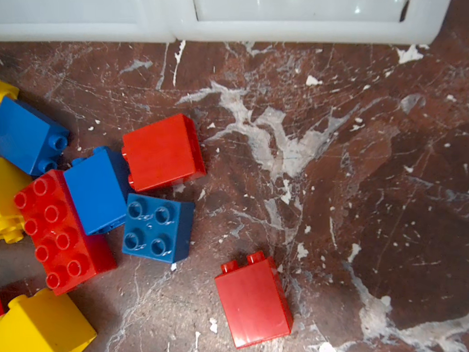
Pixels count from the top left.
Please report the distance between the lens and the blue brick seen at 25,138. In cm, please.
18.6 cm.
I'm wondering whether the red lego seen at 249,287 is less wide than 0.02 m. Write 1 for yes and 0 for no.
0
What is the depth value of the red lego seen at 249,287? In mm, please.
It's roughly 163 mm from the lens.
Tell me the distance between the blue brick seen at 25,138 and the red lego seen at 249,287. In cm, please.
16.0 cm
